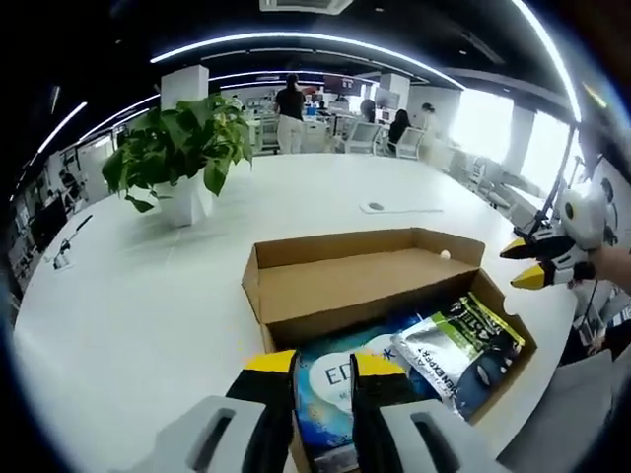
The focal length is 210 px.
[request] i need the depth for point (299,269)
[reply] Around 296 mm.
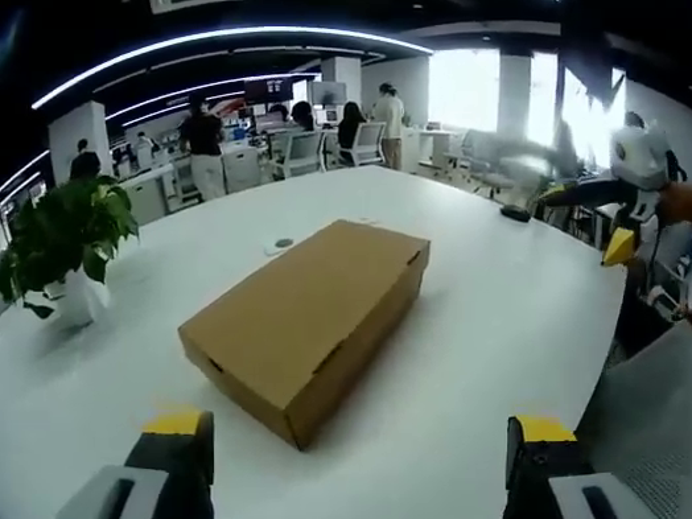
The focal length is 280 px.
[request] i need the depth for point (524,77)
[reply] Around 2971 mm.
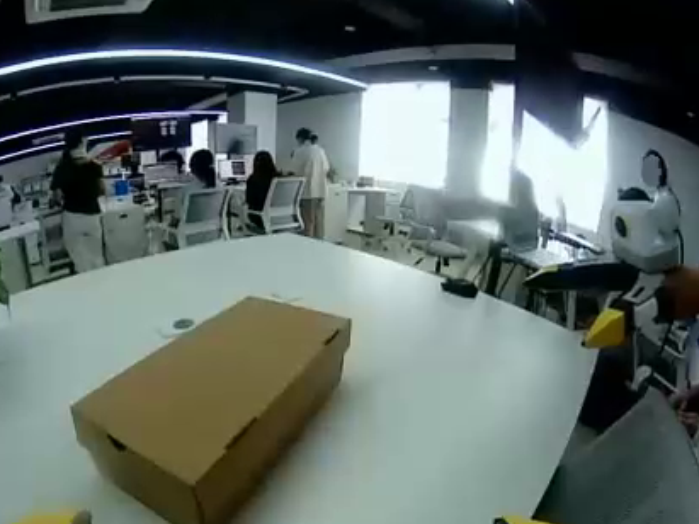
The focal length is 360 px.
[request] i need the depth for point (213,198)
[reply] Around 2589 mm.
